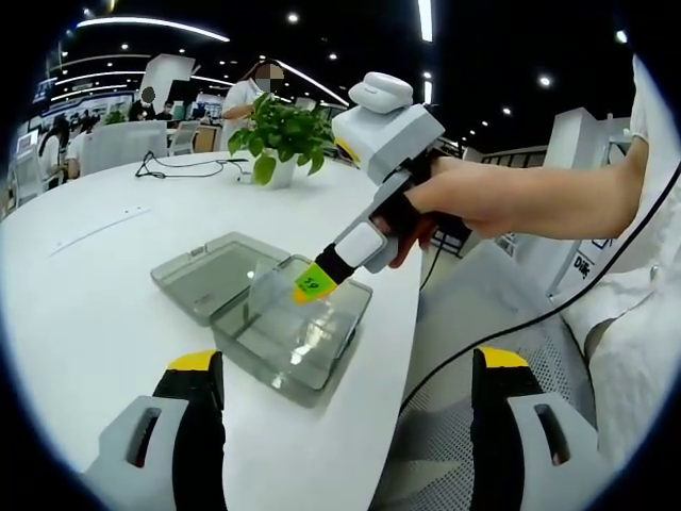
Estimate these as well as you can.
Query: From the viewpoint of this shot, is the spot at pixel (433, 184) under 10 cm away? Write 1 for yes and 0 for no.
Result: 0
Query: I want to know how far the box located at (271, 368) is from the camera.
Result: 14.8 cm.
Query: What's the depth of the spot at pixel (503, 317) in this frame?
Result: 19.7 cm.
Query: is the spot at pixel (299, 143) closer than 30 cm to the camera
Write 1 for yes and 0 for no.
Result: 0
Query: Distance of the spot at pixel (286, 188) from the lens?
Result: 70.7 cm.
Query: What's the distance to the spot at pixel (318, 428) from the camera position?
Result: 14.8 cm.
